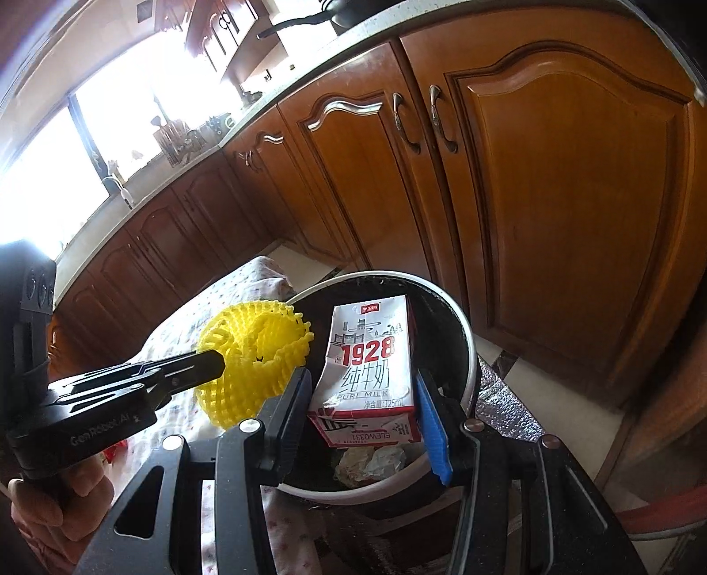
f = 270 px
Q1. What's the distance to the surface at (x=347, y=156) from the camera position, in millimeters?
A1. The camera is 554 millimeters from the surface at (x=347, y=156).

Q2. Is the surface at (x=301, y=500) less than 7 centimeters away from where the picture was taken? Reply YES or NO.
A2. NO

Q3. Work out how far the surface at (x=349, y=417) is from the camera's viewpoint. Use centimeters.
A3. I'd estimate 10.3 centimeters.

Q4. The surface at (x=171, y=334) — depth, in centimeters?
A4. About 39.7 centimeters.

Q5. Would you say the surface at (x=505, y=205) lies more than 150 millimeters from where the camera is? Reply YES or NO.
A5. YES

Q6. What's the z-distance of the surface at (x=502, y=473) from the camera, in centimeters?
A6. Roughly 5.6 centimeters from the viewpoint.

